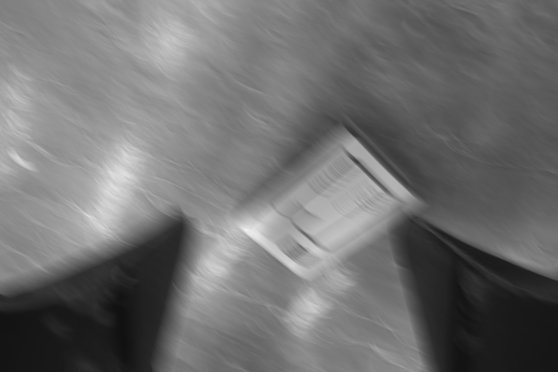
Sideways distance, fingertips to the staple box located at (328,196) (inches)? Right 0.6 in
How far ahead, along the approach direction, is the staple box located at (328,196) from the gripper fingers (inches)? 0.2 in
